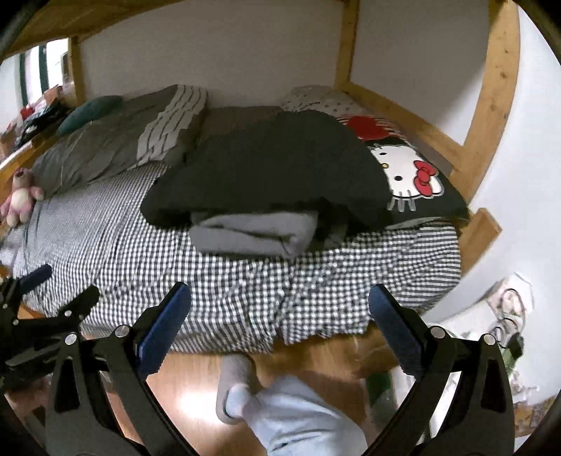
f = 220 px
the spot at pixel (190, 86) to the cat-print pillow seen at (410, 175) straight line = 1428 millimeters.
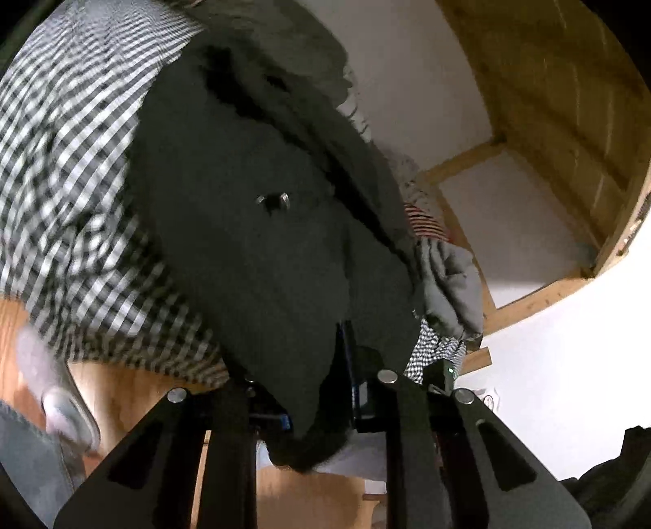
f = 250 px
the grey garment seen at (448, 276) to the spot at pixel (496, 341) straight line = 812 millimeters.
